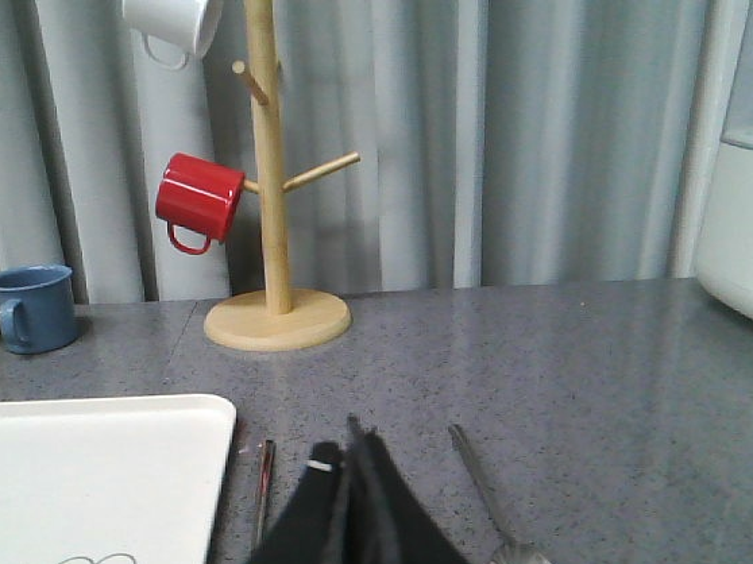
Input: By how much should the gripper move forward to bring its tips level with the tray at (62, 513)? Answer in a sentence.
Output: Ignoring sideways offset, the tray at (62, 513) is ahead of the fingertips along the approach axis by 23.5 cm.
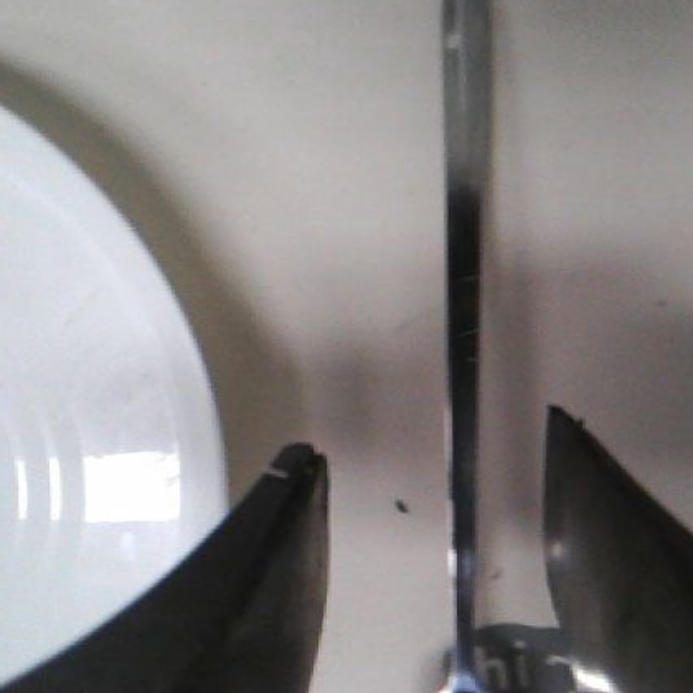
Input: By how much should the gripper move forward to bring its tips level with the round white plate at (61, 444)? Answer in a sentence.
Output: Ignoring sideways offset, the round white plate at (61, 444) is ahead of the fingertips along the approach axis by 4.6 cm.
